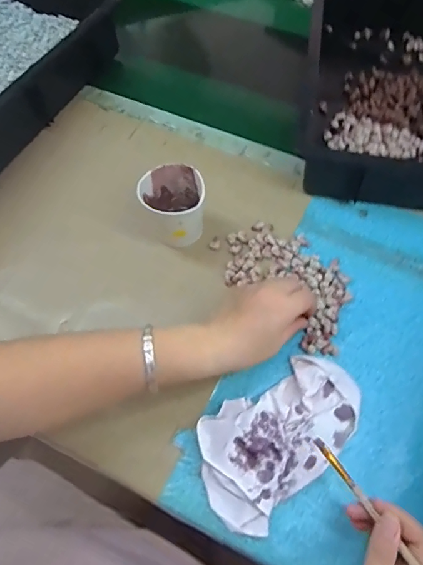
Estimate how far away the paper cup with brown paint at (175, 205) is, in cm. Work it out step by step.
Endpoints: (175, 163), (175, 247)
Real span ~ 10.0 cm
Span in the image = 247 - 163 = 84 px
Focal length ~ 450 px
Distance from the camera = focal length * real span / span in the image = 450 * 10.0 / 84 = 53.6 cm
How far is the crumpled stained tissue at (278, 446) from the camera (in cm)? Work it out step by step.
Endpoints: (339, 365), (210, 507)
Real span ~ 18.4 cm
Span in the image = sqrt((339 - 210)**2 + (507 - 365)**2) = 192 px
Distance from the camera = focal length * real span / span in the image = 450 * 18.4 / 192 = 43.1 cm
